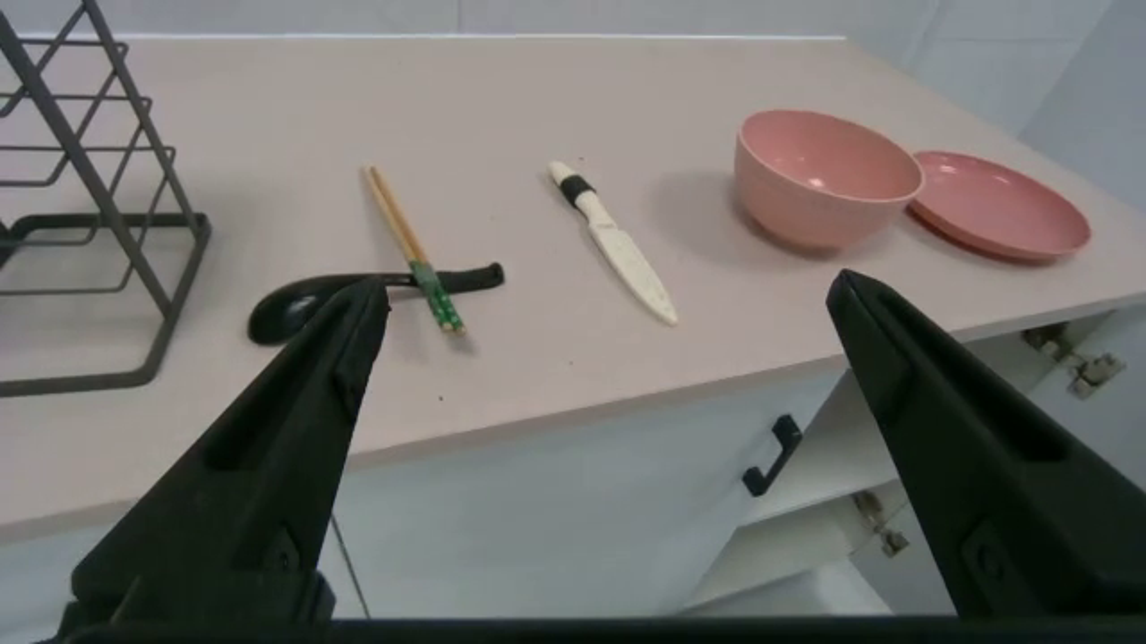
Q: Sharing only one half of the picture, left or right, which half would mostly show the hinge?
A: right
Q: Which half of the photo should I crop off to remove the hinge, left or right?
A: right
